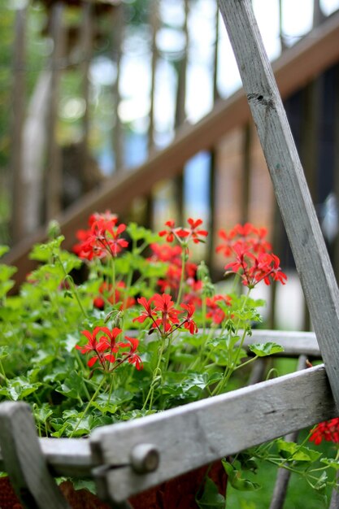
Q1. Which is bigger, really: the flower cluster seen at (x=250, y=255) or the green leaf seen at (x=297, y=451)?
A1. The flower cluster.

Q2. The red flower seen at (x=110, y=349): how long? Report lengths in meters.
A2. 0.09 m.

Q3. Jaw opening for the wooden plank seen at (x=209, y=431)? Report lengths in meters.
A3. 0.06 m.

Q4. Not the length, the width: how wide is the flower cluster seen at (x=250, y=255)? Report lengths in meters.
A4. 0.08 m.

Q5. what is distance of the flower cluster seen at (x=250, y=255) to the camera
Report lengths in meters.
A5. 1.59 m.

